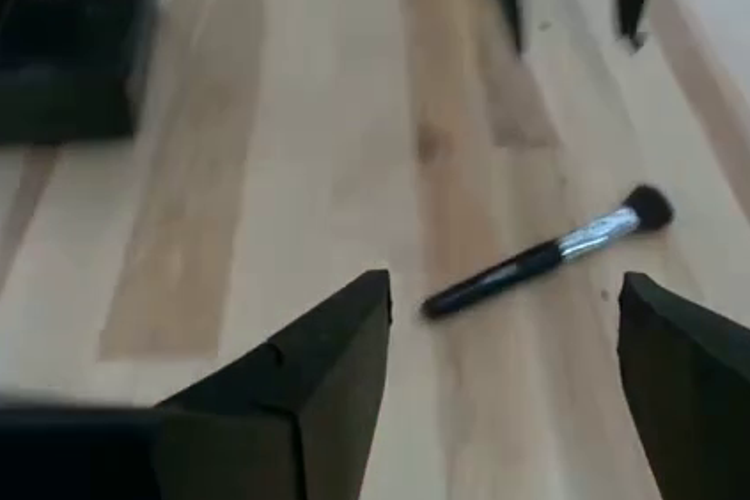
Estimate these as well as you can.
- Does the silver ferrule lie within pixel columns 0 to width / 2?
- no
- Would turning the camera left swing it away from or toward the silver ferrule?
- away from
